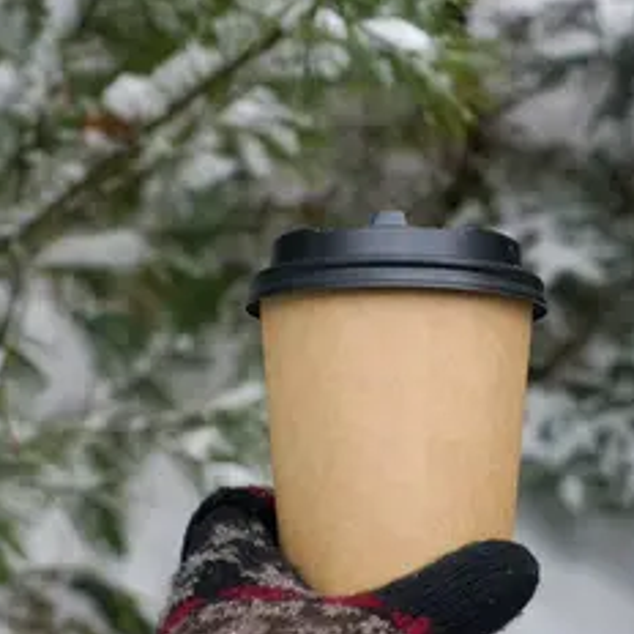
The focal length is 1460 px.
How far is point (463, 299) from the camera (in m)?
0.463
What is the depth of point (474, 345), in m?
0.468
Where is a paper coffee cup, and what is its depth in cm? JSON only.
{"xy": [394, 394], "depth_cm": 46.4}
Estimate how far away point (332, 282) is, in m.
0.456
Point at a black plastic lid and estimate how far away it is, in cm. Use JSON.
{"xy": [397, 263], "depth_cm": 45.3}
